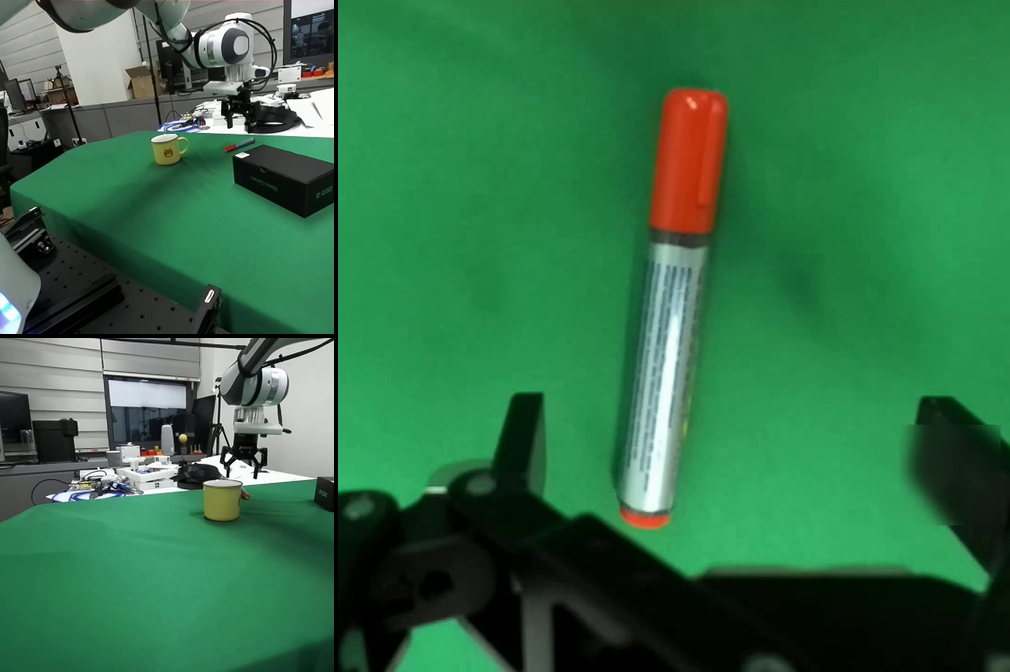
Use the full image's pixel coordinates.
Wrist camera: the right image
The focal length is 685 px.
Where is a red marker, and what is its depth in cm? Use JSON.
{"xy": [667, 336], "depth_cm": 19.6}
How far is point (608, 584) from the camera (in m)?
0.085
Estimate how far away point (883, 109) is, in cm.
19.3
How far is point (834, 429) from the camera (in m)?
0.229
